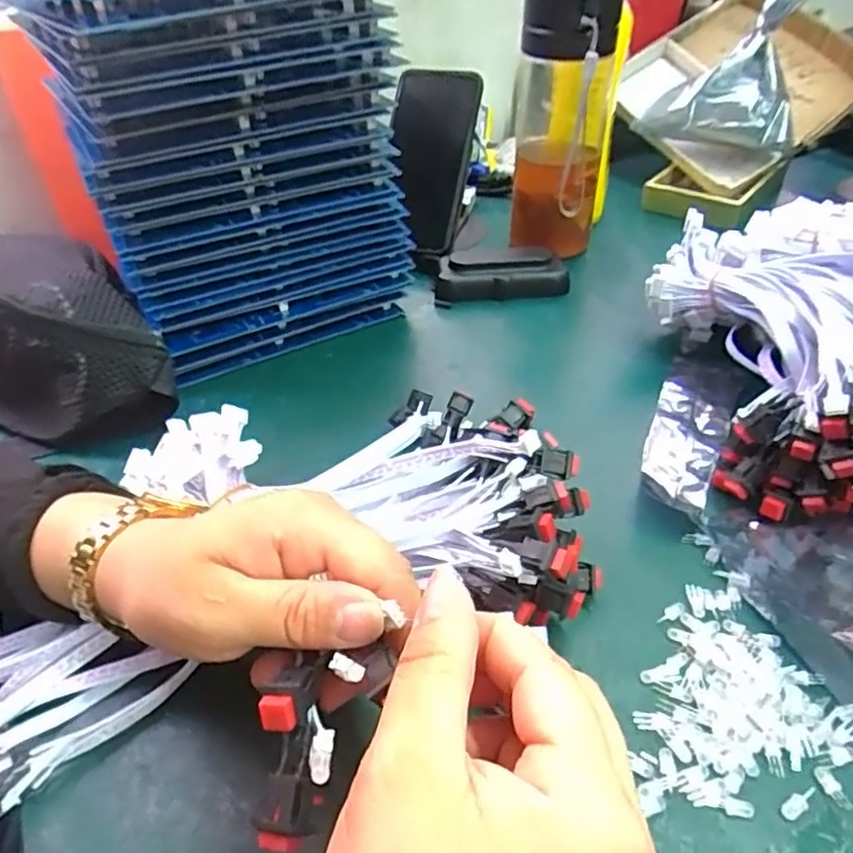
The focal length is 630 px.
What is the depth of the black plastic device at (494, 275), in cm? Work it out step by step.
Opposite edges: (435, 280), (568, 272)
True span ≈ 10.9 cm
Apparent span = sqrt((568 - 435)^2 + (280 - 272)^2) = 133 px
Depth = focal length * true span / apparent span = 630 * 10.9 / 133 = 51.6 cm
